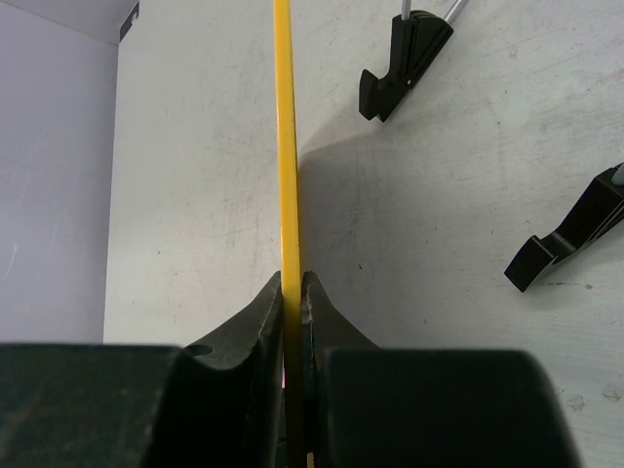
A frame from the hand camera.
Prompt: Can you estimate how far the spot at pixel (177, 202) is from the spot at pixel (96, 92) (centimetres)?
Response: roughly 46.8 centimetres

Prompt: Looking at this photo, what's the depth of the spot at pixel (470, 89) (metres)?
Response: roughly 0.228 metres

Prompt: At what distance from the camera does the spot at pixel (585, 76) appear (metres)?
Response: roughly 0.186 metres

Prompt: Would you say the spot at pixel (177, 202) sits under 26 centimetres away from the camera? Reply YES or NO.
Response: NO

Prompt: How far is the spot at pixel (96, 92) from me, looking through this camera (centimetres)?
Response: roughly 79.6 centimetres

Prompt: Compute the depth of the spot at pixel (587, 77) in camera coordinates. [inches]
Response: roughly 7.3 inches

